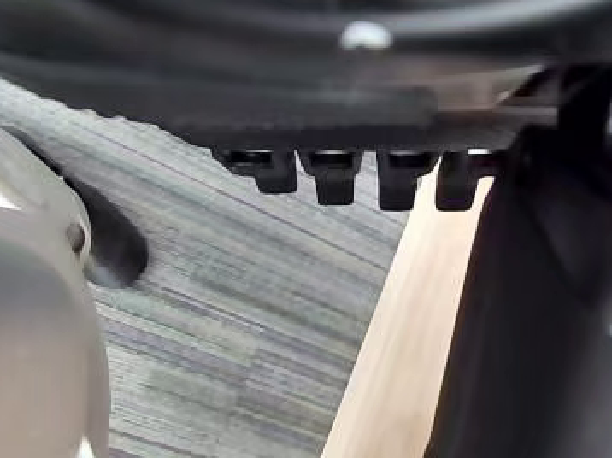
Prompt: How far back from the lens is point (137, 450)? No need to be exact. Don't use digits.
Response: five hundred seventy-five millimetres

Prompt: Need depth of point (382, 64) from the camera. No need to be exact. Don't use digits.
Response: fifty millimetres

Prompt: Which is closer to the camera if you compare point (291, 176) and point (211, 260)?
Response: point (291, 176)

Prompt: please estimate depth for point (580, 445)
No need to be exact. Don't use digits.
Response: forty-six millimetres

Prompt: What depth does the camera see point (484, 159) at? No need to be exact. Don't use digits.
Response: ninety-seven millimetres

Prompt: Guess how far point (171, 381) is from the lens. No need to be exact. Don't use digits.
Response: five hundred eighty-five millimetres

